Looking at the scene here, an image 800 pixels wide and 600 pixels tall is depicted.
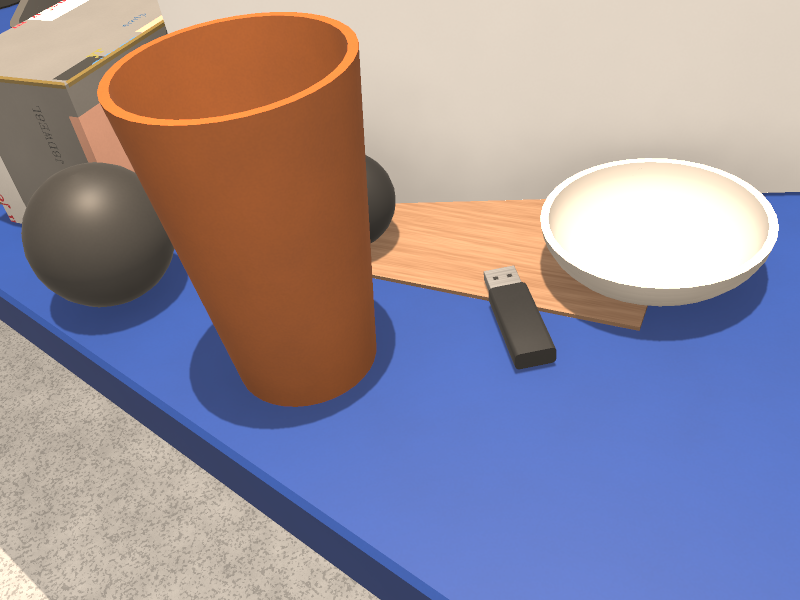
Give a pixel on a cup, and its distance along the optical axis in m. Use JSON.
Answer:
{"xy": [261, 189], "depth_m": 0.204}

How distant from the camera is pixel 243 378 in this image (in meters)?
0.271

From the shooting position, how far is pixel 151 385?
0.934 ft

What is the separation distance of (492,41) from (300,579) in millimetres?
894

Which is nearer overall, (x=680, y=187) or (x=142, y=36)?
(x=680, y=187)

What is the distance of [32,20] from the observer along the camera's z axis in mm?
365

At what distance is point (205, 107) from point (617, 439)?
16.5 cm

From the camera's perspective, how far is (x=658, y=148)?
1.049ft

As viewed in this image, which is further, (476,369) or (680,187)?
(680,187)

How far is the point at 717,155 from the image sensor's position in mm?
318

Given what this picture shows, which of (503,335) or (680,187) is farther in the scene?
(680,187)

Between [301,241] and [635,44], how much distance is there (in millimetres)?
158

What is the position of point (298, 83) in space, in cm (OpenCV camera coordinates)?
(-3.2, -6.8, 24.9)

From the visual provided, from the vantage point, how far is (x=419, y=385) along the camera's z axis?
26.9 cm

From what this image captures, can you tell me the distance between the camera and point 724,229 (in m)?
0.298

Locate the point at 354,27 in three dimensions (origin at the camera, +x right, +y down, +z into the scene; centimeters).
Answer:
(-1.7, -10.5, 30.3)

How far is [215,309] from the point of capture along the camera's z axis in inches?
9.56

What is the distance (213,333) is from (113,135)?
0.323ft

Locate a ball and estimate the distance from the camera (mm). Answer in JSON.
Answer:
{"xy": [95, 236], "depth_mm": 286}
